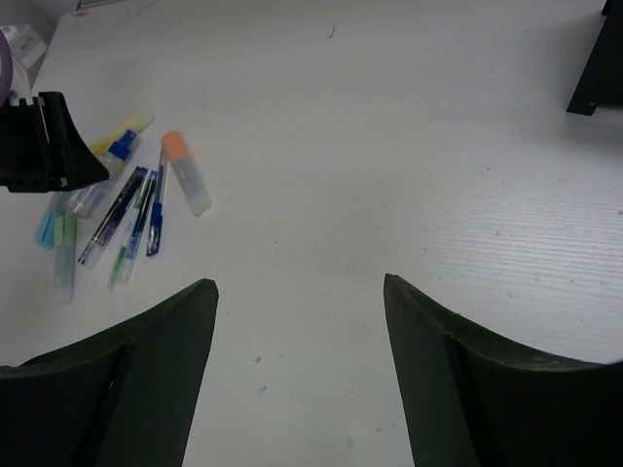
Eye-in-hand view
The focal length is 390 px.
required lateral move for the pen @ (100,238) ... left
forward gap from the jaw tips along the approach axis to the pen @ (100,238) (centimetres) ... 22.3
